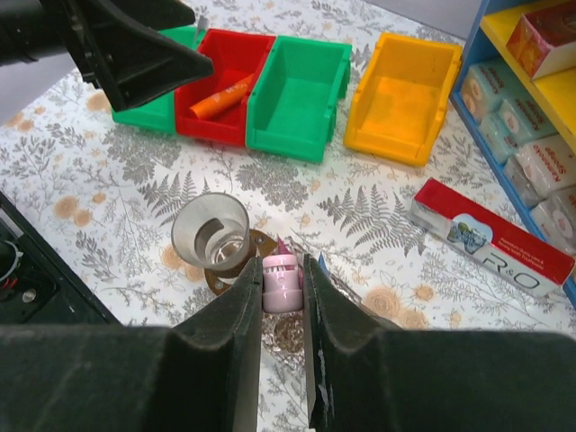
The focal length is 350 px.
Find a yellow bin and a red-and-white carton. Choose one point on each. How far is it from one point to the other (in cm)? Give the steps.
Yellow bin: at (397, 116), depth ~ 55.4 cm
Red-and-white carton: at (508, 251), depth ~ 40.3 cm
Gap in the image plane ~ 21.5 cm
Depth gap = 55.4 - 40.3 = 15.1 cm
Distance = sqrt(gap in the image plane**2 + depth gap**2) = sqrt(21.5**2 + 15.1**2) = 26.3 cm
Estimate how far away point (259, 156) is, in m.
0.558
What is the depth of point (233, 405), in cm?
6.2
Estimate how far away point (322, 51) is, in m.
0.541
